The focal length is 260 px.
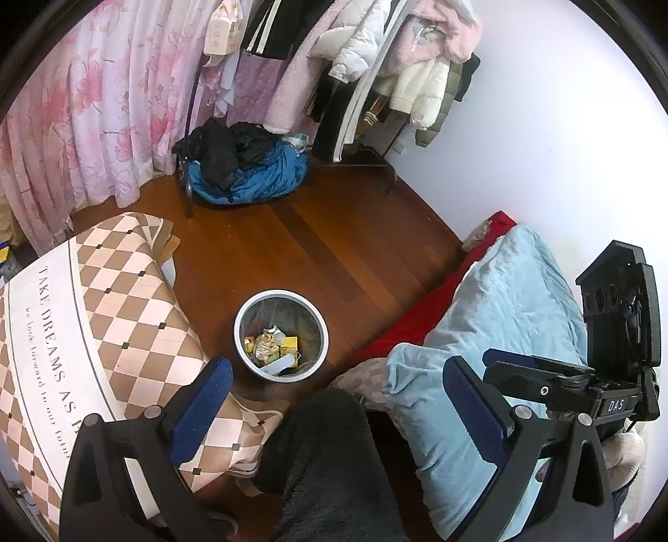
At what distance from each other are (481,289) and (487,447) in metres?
0.612

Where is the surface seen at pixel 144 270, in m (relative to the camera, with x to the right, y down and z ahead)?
(-0.369, -0.025, 0.391)

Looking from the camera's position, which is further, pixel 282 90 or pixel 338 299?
pixel 338 299

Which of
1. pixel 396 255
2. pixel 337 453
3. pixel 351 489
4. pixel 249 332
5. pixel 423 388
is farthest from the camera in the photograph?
pixel 396 255

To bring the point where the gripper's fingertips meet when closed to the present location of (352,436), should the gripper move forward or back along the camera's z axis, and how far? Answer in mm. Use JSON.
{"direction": "forward", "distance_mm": 234}

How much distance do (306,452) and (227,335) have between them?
1.904 ft

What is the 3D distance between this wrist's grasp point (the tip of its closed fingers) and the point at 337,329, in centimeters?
89.3

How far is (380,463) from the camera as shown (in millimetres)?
339

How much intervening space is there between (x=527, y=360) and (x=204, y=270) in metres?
1.002

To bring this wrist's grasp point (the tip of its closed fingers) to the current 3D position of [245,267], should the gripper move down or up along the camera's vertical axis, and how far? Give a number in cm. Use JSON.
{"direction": "up", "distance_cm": 10.1}

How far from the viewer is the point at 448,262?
1609 millimetres

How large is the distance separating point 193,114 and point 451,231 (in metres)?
1.801

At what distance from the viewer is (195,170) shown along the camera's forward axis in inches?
35.01

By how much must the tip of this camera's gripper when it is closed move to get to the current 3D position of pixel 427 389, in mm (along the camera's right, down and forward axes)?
(149, 138, 241)

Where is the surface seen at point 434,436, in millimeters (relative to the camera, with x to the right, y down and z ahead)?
(158, 246, 336)

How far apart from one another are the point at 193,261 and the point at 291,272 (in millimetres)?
413

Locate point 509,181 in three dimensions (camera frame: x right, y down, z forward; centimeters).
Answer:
(110.2, -65.0, 126.2)

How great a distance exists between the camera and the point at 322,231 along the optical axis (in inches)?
49.59

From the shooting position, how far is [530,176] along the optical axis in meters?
1.144

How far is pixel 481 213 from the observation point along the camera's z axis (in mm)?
1509

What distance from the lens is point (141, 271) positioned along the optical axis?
1.270ft

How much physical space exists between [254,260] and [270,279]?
0.110 m

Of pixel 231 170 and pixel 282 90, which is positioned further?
pixel 231 170

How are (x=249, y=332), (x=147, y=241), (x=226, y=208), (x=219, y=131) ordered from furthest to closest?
(x=226, y=208)
(x=219, y=131)
(x=249, y=332)
(x=147, y=241)

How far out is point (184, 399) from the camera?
0.241 ft

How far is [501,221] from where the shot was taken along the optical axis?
1.352m
